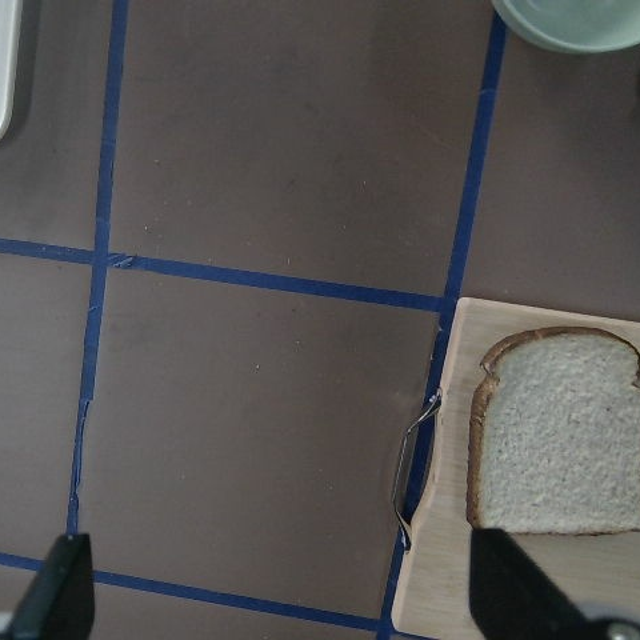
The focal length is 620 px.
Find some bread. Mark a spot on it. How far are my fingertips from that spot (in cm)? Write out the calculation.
Where the fingertips would meet: at (276, 543), depth ≈ 16.0 cm
Bread: at (558, 407), depth ≈ 38.4 cm
Forward = object depth − fingertip depth = 38.4 − 16.0 = 22.4 cm
Right of the fingertips ≈ 19.1 cm
Down from the fingertips ≈ -0.4 cm
Straight-line distance = √(forward² + right² + down²) = √(22.4² + 19.1² + (-0.4)²) = 29.4 cm
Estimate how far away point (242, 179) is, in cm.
40.7
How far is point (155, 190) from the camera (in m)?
0.414
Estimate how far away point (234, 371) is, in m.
0.429
